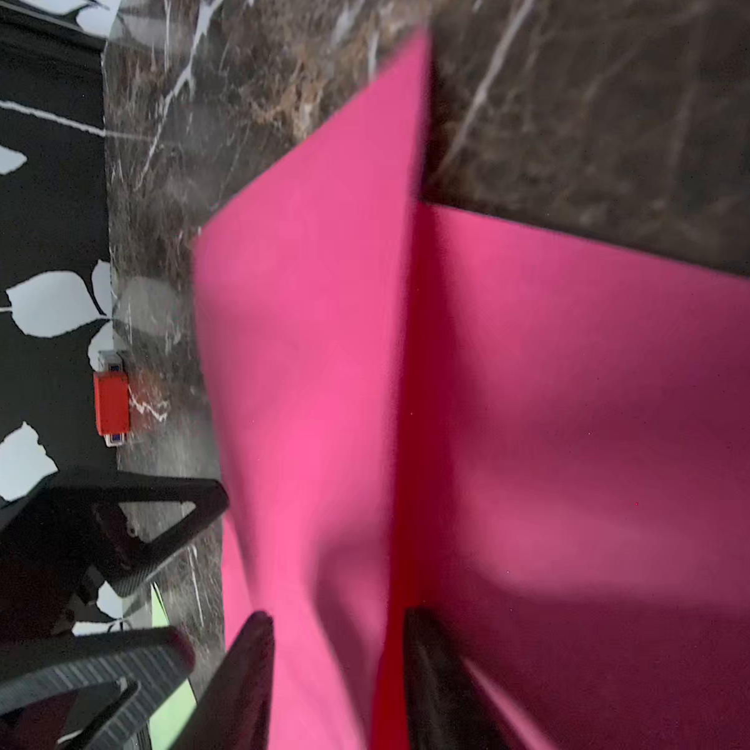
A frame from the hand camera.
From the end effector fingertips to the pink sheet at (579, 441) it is 6.5 cm.
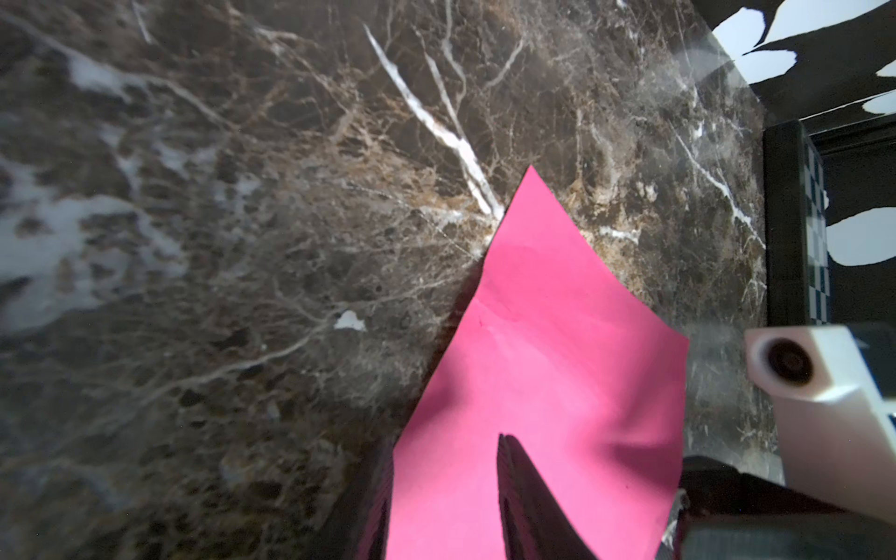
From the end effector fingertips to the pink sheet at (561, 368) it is 7.1 cm.
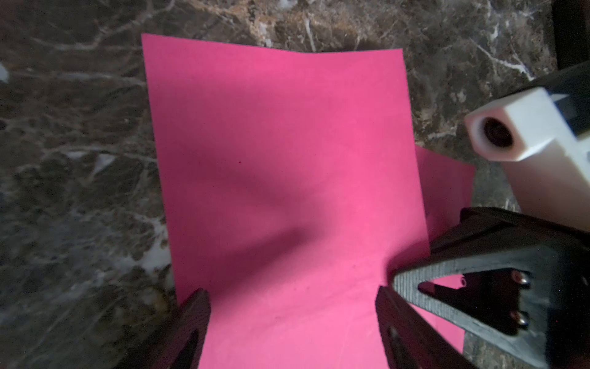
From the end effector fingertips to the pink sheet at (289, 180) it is 5.4 cm.
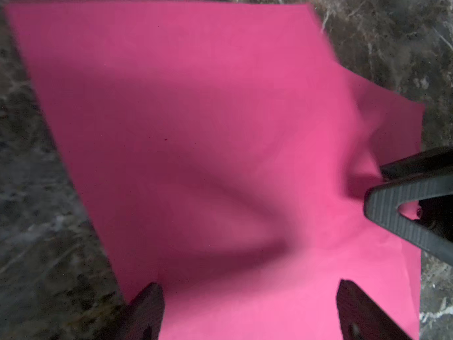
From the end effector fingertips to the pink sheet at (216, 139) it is 6.5 cm.
